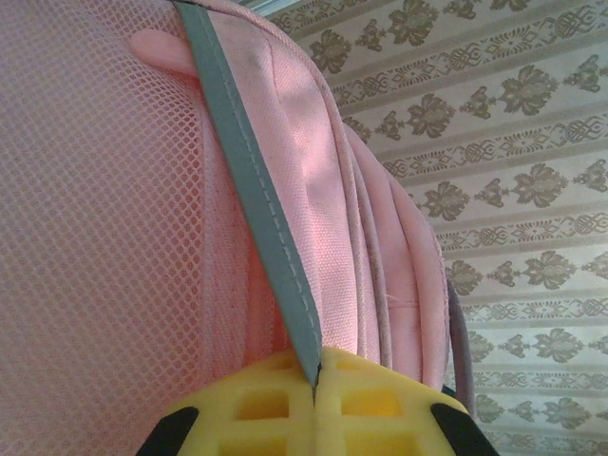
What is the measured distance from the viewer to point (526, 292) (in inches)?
24.17

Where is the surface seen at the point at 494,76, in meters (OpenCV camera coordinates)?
(0.272, -0.221, 0.532)

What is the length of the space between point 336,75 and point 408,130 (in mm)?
151

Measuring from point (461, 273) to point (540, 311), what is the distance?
5.50 inches

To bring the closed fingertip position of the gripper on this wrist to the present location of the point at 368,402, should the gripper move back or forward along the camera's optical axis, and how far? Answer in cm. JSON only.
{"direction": "back", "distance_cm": 2.2}

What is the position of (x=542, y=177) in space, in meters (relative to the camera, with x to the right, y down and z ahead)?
(0.355, -0.077, 0.552)

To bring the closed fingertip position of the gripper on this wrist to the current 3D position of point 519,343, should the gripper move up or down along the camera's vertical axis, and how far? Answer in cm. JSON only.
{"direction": "down", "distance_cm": 16.8}

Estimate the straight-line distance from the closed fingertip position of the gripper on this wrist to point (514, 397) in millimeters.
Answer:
757

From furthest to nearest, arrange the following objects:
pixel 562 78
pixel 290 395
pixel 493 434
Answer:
pixel 493 434 → pixel 562 78 → pixel 290 395

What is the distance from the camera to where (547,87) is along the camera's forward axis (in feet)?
1.685

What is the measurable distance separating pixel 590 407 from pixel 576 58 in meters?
0.573

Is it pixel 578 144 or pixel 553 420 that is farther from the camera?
pixel 553 420

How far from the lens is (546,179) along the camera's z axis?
1.805 feet

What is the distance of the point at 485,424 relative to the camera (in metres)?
0.721

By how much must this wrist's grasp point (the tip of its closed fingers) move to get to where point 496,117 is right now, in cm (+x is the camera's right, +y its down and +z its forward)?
(28.1, -20.1, 45.5)

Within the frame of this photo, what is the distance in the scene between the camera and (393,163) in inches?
24.63

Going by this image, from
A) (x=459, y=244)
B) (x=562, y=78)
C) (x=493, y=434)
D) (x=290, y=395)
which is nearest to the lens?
(x=290, y=395)

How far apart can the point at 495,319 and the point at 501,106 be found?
1.180ft

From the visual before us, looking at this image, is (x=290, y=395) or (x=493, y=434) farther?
(x=493, y=434)

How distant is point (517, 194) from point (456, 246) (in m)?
0.126

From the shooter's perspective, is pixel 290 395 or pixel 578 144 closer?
pixel 290 395

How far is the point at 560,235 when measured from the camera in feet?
1.861

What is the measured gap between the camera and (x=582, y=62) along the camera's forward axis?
49.1 centimetres

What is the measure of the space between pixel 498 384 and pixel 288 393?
2.487 feet

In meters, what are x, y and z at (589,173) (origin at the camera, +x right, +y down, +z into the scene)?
(0.408, -0.080, 0.529)

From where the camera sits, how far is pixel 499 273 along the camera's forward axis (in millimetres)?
620

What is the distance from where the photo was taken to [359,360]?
80mm
